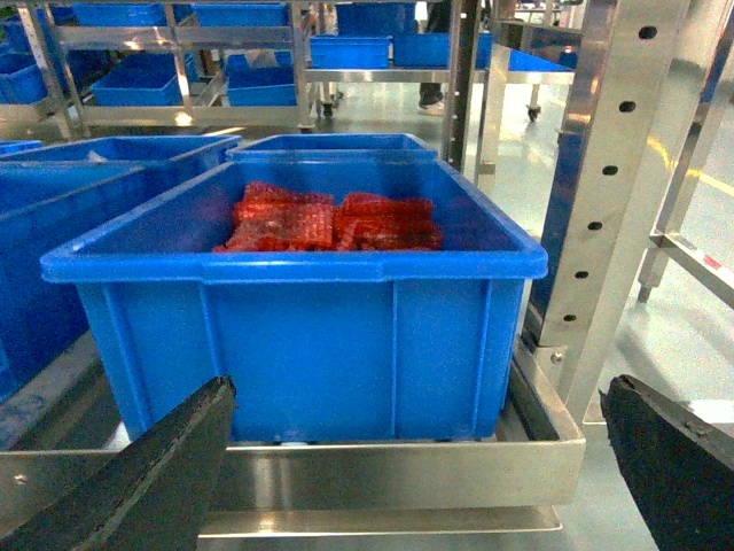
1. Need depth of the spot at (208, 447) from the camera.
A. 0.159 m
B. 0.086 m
B.
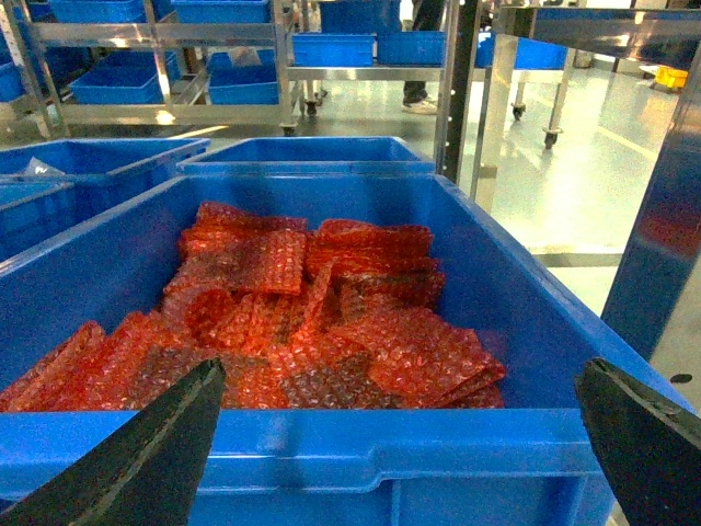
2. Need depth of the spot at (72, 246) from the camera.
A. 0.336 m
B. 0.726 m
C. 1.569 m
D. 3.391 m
A.
